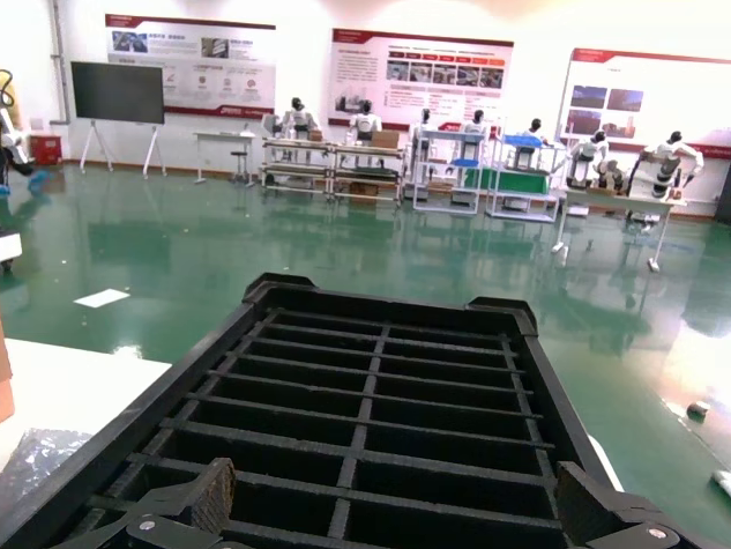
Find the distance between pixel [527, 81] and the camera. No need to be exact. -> About 602 centimetres
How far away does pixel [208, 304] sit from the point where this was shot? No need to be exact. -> About 276 centimetres
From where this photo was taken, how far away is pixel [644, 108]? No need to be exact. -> About 589 centimetres
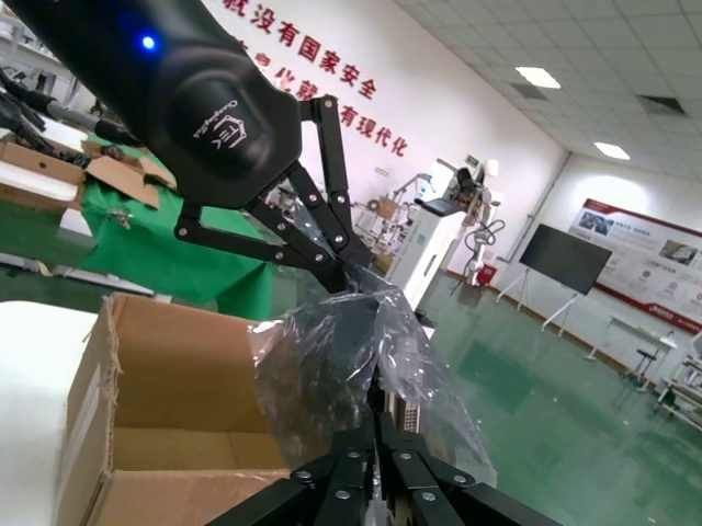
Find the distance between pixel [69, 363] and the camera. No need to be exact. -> About 56 centimetres
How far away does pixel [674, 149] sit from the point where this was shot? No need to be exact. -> About 611 centimetres
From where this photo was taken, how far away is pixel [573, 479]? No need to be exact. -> About 261 centimetres
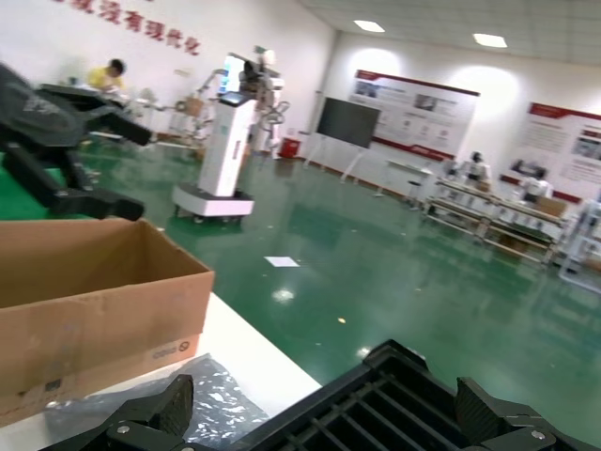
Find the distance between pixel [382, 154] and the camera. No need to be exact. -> About 722 centimetres
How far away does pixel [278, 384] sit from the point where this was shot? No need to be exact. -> About 64 centimetres
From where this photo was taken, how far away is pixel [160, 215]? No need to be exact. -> About 329 centimetres
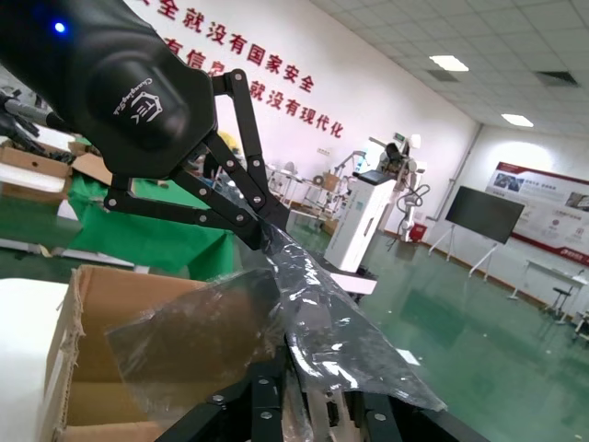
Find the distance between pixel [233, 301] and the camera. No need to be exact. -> About 19 centimetres
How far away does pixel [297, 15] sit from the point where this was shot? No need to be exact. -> About 580 centimetres
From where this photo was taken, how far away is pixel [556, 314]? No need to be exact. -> About 549 centimetres
